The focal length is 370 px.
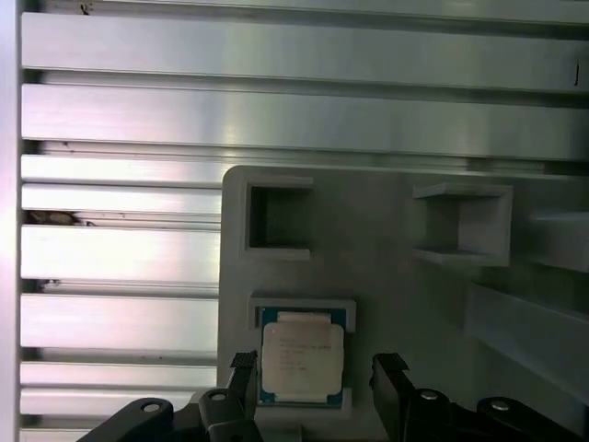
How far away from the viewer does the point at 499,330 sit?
0.180 meters

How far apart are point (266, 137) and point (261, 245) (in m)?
0.066

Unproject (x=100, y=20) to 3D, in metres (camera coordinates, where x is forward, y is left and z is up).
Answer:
(0.203, 0.109, 0.115)

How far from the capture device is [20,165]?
0.205 meters

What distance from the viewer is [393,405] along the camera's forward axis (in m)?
0.116

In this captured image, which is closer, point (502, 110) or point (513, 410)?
point (513, 410)

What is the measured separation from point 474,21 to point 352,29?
0.237 feet

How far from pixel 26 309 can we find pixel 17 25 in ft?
0.526

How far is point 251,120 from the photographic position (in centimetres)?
20.7

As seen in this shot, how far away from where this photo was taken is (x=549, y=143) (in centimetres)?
21.3

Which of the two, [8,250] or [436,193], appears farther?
[8,250]

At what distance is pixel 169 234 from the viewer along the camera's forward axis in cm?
20.8

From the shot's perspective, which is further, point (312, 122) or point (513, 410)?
point (312, 122)

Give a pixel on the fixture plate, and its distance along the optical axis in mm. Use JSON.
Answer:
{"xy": [396, 314], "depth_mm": 207}

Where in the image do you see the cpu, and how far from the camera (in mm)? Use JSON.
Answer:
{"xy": [303, 357], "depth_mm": 191}

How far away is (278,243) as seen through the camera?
0.202 meters

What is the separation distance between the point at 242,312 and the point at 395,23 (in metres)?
0.187

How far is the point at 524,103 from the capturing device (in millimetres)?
213

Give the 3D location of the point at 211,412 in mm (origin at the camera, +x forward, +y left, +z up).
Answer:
(94, 22, -49)
